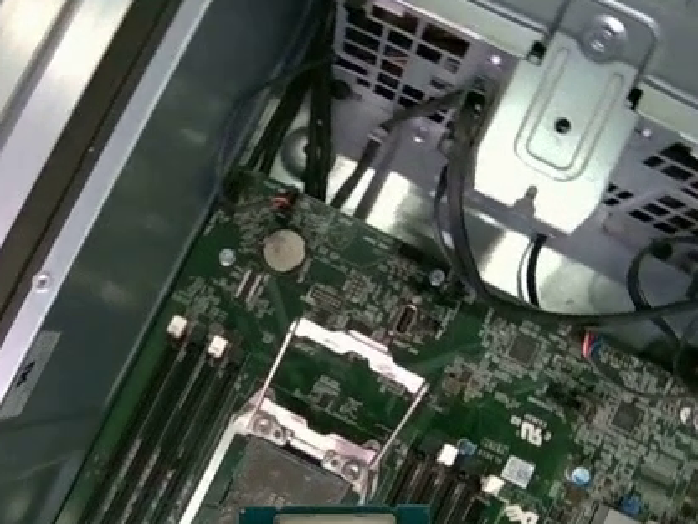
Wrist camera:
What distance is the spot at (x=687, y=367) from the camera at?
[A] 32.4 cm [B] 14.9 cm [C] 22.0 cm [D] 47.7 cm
A
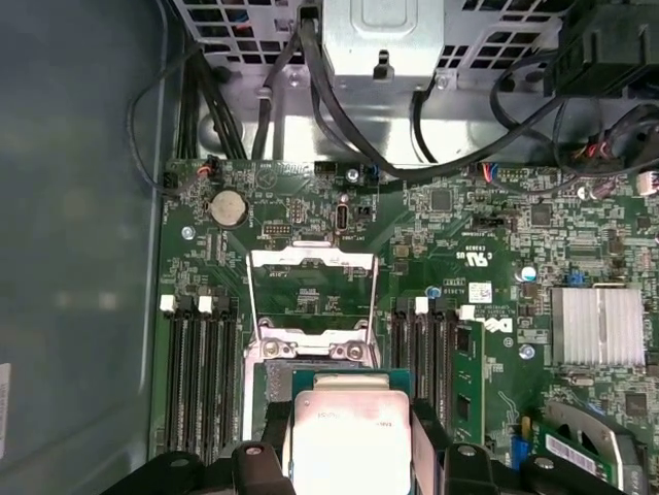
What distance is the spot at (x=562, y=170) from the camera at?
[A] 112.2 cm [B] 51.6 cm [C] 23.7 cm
C
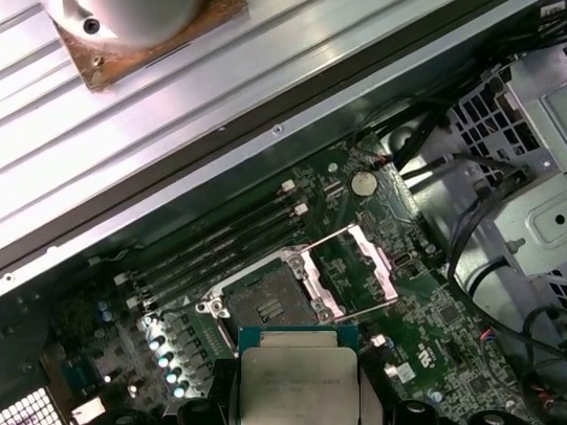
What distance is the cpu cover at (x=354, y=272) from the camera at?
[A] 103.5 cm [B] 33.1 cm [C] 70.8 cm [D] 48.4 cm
B
